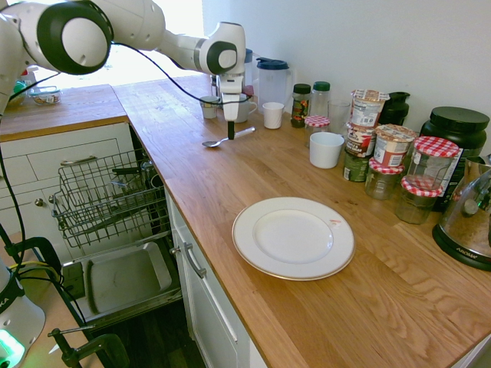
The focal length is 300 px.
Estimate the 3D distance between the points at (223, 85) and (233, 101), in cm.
5.3
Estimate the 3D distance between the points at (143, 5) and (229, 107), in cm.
34.9
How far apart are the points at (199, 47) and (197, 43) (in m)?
0.016
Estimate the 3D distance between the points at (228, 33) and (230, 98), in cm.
16.8
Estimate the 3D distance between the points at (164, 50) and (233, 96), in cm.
21.7
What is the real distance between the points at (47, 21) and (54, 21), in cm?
0.9
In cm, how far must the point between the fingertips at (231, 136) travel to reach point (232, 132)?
2.7
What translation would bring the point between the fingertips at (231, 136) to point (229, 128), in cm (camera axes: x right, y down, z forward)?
-0.6, -2.3, -3.4
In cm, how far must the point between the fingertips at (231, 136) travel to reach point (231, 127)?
4.4
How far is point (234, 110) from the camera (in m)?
0.864
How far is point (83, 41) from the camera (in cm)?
44.6
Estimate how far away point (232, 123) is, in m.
0.966
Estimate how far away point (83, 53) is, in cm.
45.4
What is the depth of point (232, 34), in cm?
80.2
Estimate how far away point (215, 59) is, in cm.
76.5
